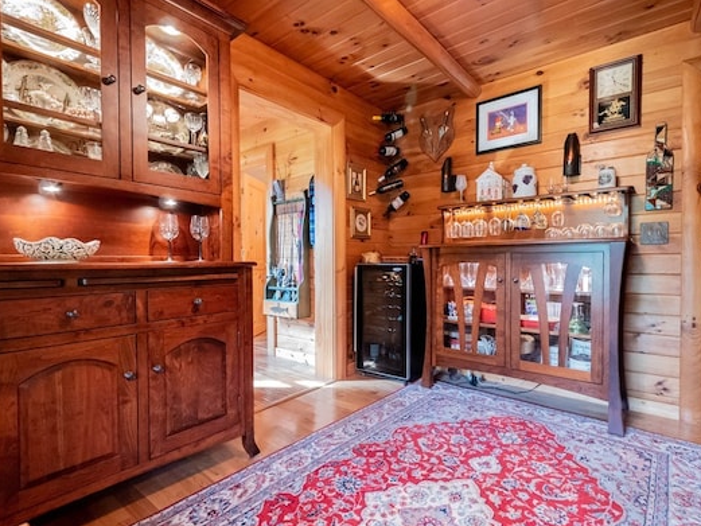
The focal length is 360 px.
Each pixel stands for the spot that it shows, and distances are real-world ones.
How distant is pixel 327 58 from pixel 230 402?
2.40 meters

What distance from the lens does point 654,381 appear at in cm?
221

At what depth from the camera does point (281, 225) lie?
3799mm

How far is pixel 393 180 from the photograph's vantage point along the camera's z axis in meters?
3.50

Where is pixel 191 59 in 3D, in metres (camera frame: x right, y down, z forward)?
(-0.82, -1.06, 1.96)

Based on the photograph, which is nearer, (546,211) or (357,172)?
(546,211)

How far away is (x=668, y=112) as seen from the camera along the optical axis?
2.20 meters

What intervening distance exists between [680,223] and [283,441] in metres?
2.73

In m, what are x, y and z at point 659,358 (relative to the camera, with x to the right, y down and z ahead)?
(2.01, 0.62, 2.19)

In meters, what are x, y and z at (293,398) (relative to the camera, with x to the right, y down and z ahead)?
(-0.40, 1.00, 2.65)

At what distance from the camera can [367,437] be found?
199 centimetres

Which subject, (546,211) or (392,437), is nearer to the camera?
(392,437)

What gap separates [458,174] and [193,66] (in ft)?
7.05

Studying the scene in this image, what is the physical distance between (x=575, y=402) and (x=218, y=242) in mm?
2603

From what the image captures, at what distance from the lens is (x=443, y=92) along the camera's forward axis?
3.12 metres

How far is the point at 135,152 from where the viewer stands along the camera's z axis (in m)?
1.70

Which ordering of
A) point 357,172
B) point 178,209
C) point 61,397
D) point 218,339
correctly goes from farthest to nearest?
point 357,172, point 178,209, point 218,339, point 61,397

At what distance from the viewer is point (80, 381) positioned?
4.50ft

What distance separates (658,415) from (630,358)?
37 centimetres

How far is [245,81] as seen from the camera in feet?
7.96

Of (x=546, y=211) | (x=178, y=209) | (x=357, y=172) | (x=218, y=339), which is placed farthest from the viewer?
(x=357, y=172)

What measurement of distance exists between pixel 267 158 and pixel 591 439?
12.3ft

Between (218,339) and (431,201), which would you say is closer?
(218,339)
